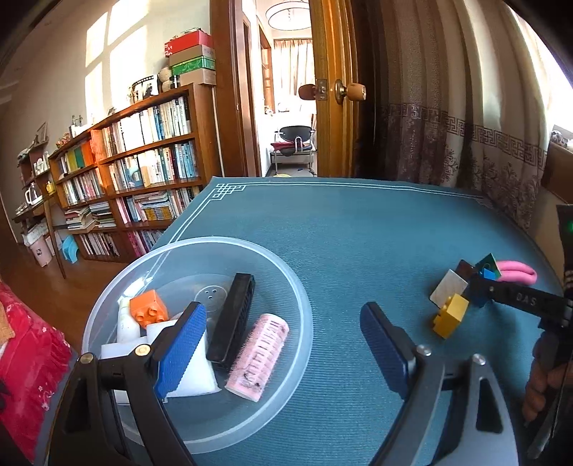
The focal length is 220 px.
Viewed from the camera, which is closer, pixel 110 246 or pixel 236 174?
pixel 236 174

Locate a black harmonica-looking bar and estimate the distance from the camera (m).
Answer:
(233, 318), 0.167 m

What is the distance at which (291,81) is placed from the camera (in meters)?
3.437

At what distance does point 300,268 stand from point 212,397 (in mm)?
167

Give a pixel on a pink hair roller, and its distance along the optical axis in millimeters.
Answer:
[259,354], 145 millimeters

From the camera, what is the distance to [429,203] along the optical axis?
1.219 feet

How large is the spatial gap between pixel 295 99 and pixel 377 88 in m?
3.613

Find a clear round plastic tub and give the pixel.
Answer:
[294, 286]

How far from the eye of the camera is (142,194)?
116.9cm

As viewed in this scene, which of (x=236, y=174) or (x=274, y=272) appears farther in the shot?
(x=236, y=174)

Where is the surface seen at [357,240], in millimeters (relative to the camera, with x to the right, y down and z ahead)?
(103, -6, 290)

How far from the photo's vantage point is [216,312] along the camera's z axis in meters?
0.202

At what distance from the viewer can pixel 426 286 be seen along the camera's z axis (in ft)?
0.693

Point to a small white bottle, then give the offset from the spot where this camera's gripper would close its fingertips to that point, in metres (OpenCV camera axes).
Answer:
[125,322], offset (-0.153, 0.041, 0.035)

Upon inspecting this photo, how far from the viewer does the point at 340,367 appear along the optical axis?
0.155m

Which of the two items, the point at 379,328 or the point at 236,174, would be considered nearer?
the point at 379,328

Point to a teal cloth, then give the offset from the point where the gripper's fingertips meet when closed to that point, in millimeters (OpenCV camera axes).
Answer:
(358, 233), offset (109, -51, 172)

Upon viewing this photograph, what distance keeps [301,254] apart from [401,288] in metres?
0.128

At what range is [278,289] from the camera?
0.201 m

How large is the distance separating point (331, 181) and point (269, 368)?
0.413 metres

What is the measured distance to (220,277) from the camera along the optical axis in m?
0.241

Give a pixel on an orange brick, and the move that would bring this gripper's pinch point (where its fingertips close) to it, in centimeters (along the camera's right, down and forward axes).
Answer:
(148, 314), offset (-12.9, 3.2, 4.7)

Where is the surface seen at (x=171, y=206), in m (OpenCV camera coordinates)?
(-0.680, -0.235, 1.212)
